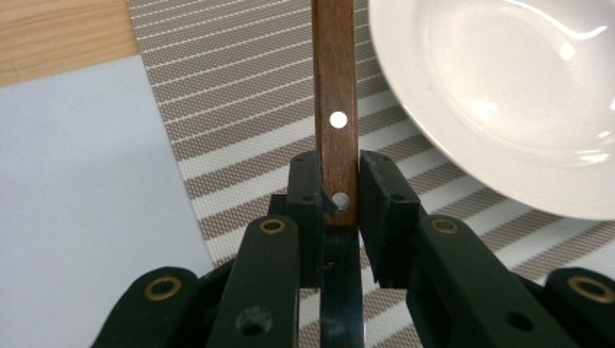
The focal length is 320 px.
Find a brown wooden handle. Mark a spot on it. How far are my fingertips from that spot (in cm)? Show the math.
Where the fingertips would meet: at (335, 179), depth ≈ 11.2 cm
Brown wooden handle: at (340, 174), depth ≈ 9.5 cm
Ahead = object depth - fingertip depth = 9.5 - 11.2 = -1.7 cm
Right of the fingertips ≈ 0.0 cm
Down from the fingertips ≈ -0.2 cm
Total distance = √(ahead² + right² + down²) = √((-1.7)² + 0.0² + (-0.2)²) = 1.7 cm
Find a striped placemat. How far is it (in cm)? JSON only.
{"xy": [226, 47], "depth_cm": 19.5}
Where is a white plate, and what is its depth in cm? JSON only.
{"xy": [498, 67], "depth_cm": 20.5}
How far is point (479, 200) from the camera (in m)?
0.182
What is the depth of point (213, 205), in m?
0.164
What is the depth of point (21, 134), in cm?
16.5
